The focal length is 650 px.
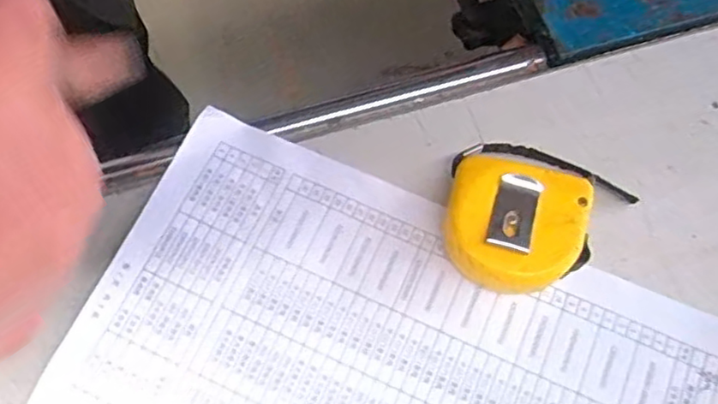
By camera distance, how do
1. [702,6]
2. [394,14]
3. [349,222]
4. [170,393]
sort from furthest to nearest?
[394,14]
[702,6]
[349,222]
[170,393]

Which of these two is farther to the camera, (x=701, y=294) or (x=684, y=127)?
(x=684, y=127)

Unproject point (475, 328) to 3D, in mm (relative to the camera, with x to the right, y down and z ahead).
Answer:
(55, 60, 313)

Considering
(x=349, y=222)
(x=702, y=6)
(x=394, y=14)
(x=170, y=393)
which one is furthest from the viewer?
(x=394, y=14)

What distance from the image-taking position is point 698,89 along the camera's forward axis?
35.6 centimetres

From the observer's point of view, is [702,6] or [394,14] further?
[394,14]

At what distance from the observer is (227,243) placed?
32.7cm

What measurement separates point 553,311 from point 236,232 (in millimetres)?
161

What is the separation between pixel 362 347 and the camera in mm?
311

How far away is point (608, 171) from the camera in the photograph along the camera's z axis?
0.335 meters

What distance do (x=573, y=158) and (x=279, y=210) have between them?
0.154 m

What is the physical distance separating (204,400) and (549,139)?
0.214m

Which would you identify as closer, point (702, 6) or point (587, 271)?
point (587, 271)

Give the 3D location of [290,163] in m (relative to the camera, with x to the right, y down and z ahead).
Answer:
(-0.036, -0.020, 0.343)

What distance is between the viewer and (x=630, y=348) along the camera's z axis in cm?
31.0

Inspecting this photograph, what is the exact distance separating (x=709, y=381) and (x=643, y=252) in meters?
0.066

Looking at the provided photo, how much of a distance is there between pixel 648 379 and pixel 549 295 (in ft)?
0.189

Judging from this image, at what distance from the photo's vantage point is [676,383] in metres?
0.303

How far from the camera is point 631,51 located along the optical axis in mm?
366

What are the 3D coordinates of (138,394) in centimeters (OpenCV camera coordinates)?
(-10.1, 8.8, 30.1)

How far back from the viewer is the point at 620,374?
305mm

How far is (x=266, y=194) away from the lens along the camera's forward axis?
337 millimetres

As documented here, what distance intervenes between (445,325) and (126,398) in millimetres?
152
